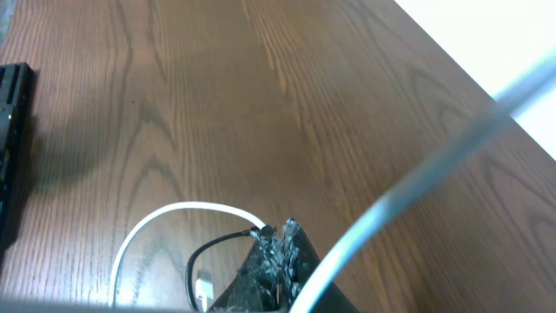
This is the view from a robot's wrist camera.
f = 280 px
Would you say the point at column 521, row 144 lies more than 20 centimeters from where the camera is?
Yes
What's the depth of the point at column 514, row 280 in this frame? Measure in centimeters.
Looks like 31.8 centimeters.
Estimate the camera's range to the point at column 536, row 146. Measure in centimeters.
The point at column 536, row 146 sits about 42.4 centimeters away.
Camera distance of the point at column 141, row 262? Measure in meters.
Close to 0.315 meters.
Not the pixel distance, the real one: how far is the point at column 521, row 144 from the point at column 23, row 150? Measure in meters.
They're about 0.726 meters apart.
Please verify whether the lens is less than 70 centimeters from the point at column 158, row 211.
Yes
